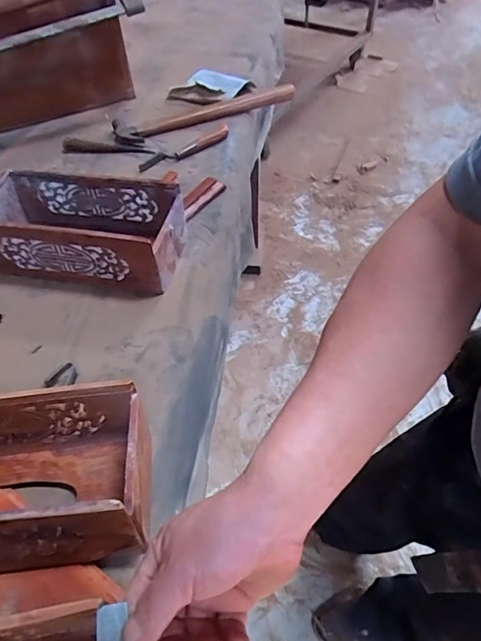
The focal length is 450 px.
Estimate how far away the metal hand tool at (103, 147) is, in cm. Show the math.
Opposite edges: (62, 149), (156, 151)
True size across the view ≈ 17.1 cm
Size in pixels = √((156 − 62)² + (151 − 149)²) = 94 px
Depth = focal length × true size ÷ size in pixels = 450 × 17.1 ÷ 94 = 81.9 cm
